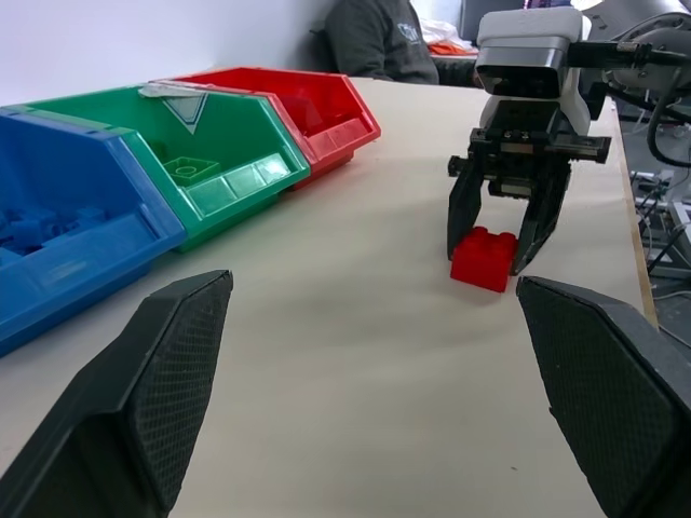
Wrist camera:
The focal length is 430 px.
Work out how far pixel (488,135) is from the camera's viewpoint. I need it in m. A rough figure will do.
Looks like 0.25 m.

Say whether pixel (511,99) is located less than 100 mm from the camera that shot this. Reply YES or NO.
NO.

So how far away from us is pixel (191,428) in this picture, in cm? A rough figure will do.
Maybe 8 cm.

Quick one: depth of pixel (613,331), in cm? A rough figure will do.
The depth is 7 cm.

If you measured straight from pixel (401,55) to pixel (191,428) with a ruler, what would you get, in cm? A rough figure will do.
They're about 117 cm apart.

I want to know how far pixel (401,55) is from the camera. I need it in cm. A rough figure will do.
About 109 cm.

